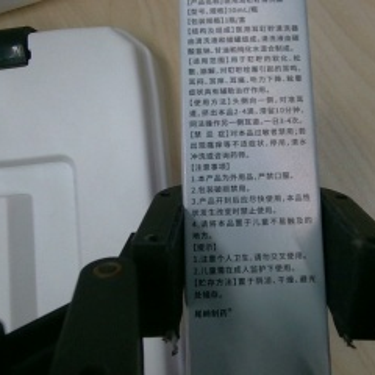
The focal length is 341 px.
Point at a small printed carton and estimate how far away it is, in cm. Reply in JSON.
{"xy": [247, 194], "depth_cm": 8.5}
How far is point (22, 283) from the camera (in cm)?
14.9
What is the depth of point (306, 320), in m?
0.080
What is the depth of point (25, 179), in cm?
15.6
